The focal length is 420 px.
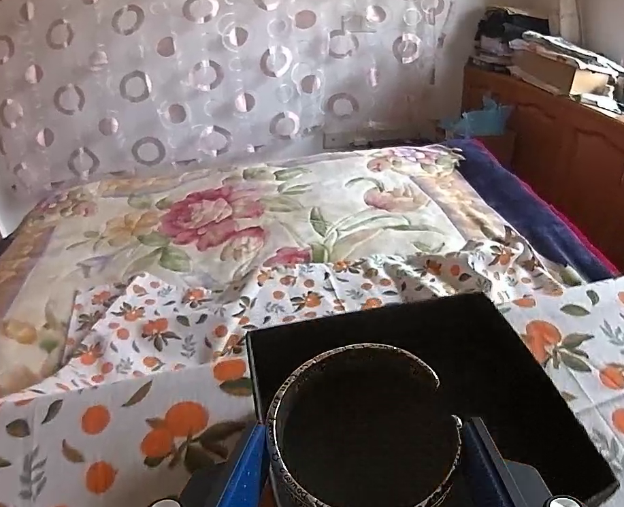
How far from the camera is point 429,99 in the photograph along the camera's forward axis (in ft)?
6.527

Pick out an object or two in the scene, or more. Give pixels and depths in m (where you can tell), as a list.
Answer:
- orange-print cloth (95, 472): 0.189 m
- silver bangle (364, 445)
- black box (510, 363): 0.181 m

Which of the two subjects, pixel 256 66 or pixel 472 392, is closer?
pixel 472 392

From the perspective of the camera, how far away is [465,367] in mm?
213

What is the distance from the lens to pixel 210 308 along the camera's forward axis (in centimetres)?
68.8

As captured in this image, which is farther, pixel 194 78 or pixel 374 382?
pixel 194 78

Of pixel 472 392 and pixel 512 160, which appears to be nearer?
pixel 472 392

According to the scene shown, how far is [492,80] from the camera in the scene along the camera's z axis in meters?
1.773

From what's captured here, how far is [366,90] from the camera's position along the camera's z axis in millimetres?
1924

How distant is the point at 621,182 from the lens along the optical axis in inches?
45.61

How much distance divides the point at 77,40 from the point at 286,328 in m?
1.945

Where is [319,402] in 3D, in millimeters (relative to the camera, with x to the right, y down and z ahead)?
(2, 53, 142)

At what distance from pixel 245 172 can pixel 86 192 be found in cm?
50.3

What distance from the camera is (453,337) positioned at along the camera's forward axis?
8.45 inches

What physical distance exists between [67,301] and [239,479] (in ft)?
2.660

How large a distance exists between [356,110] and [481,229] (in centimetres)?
125.6

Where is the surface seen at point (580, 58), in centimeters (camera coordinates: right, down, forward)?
(100.6, -83.1, 127.8)

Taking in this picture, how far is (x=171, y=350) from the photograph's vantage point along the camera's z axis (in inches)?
24.03
